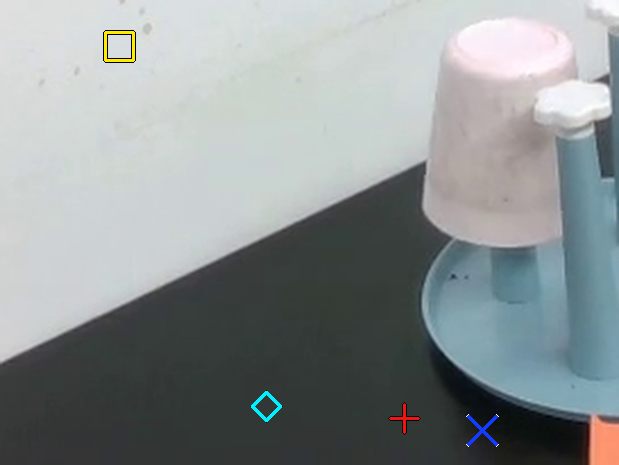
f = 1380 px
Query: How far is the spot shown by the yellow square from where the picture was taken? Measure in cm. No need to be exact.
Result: around 70 centimetres
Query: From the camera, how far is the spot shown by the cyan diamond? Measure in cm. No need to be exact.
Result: around 67 centimetres
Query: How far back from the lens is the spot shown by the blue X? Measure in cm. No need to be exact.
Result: around 63 centimetres
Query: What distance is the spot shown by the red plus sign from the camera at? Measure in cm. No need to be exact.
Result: around 64 centimetres
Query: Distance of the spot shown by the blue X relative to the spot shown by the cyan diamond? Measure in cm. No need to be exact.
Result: around 10 centimetres
